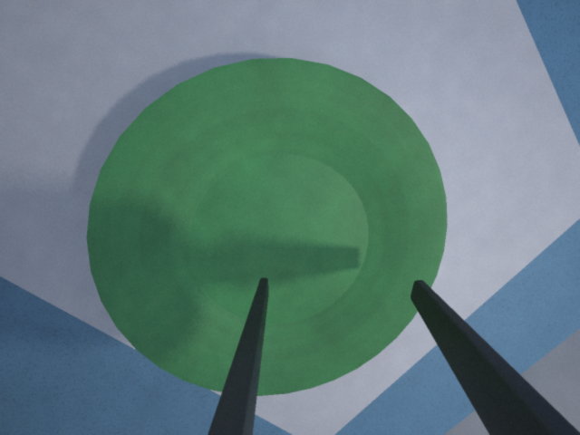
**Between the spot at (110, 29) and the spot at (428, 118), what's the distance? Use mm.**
About 197 mm.

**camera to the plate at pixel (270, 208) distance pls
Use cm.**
About 16.3 cm.

